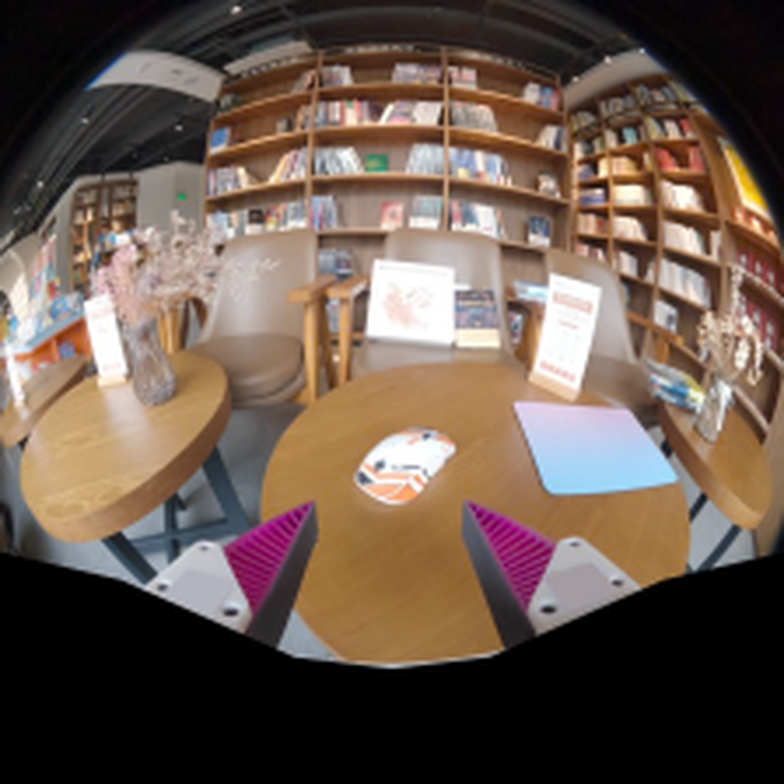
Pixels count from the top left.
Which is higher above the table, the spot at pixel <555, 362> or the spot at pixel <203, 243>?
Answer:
The spot at pixel <203, 243> is higher.
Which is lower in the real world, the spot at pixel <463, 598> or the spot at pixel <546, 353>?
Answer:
The spot at pixel <463, 598> is lower.
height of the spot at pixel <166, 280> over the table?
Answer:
Its height is 0.21m.
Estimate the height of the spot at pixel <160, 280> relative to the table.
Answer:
It's 0.21m up.
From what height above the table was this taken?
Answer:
The camera is at 0.24m.
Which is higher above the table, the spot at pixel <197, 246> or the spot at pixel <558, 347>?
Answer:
It's the spot at pixel <197, 246>.
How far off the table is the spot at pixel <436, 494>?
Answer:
Its height is 0.00m.
